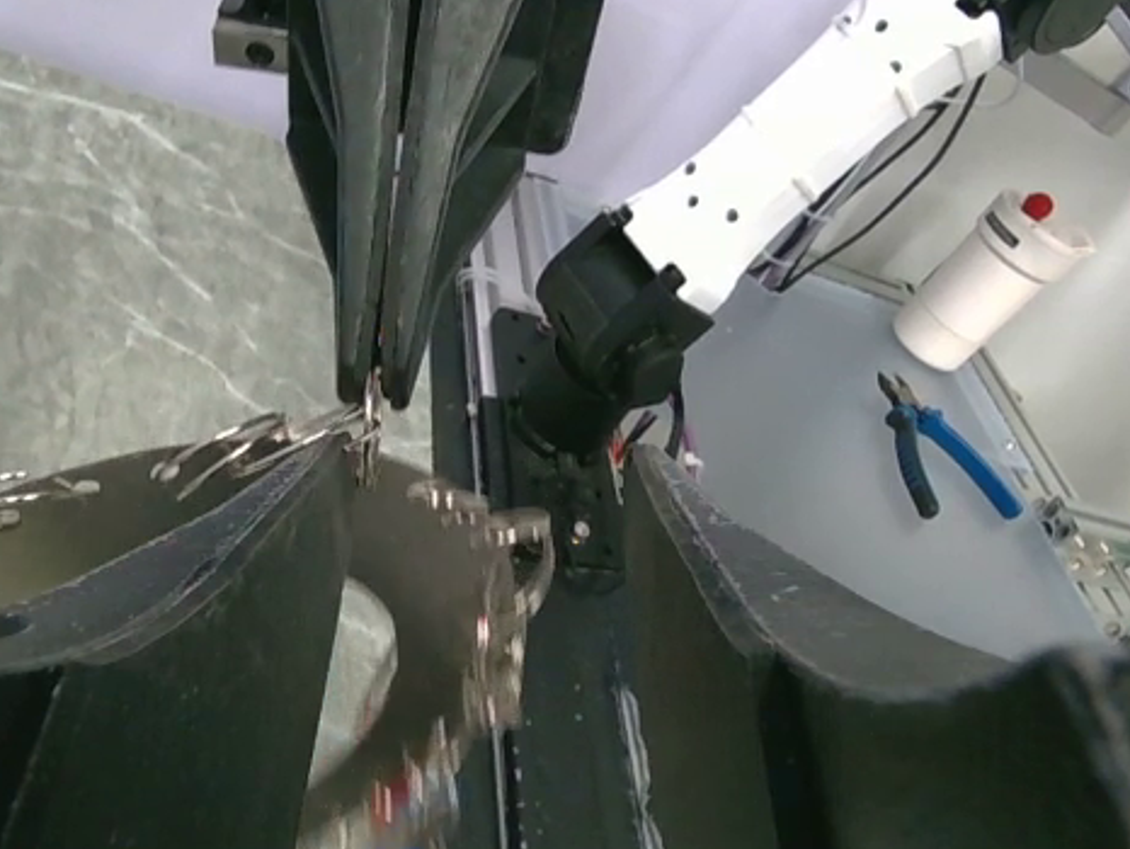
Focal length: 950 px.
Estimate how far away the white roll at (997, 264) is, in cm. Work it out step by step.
Actual size ~ 16.2 cm
Edge pixels: (905, 343), (1049, 221)
Size in the image = sqrt((1049 - 905)**2 + (343 - 221)**2) = 189 px
Depth = focal length * actual size / size in the image = 950 * 16.2 / 189 = 81.4 cm
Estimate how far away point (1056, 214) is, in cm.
81.7
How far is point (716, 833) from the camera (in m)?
0.08
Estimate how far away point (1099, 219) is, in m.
0.99
